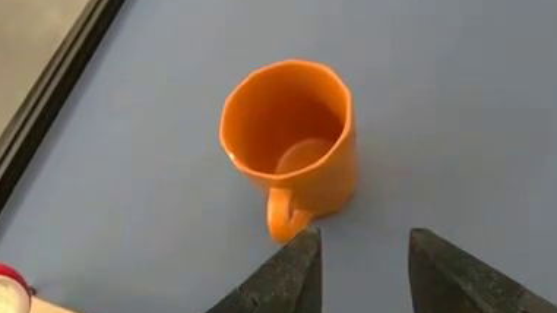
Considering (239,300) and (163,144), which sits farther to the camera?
(163,144)

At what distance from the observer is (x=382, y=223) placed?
14.17 inches

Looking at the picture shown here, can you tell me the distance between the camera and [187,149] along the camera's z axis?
441 millimetres

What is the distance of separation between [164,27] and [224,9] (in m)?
0.07

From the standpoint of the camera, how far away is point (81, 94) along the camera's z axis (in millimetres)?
509

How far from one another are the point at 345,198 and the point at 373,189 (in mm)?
27

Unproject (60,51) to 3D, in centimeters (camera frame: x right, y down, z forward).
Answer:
(-22.7, -11.0, 52.2)

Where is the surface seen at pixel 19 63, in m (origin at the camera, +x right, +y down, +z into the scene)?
(-0.944, -0.340, 1.832)

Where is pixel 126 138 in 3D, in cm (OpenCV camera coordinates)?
(-14.3, -1.7, 46.6)

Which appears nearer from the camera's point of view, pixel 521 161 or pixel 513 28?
pixel 521 161

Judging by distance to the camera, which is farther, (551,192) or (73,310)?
(73,310)

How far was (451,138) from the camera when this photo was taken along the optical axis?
0.38 metres

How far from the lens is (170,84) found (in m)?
0.48

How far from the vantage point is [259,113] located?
34.8 cm

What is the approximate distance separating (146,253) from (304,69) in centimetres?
20.7

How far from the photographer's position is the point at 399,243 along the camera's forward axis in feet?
1.15

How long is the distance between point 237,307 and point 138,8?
0.54 m

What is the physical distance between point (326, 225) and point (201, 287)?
0.362ft

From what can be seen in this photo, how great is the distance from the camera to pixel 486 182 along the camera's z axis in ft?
1.15

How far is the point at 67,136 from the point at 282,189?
28.1cm

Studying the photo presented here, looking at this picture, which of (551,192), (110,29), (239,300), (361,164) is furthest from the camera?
(110,29)

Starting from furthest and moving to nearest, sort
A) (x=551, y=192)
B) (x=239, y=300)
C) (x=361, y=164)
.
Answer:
(x=361, y=164) > (x=551, y=192) > (x=239, y=300)

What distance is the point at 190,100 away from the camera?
46.6 cm
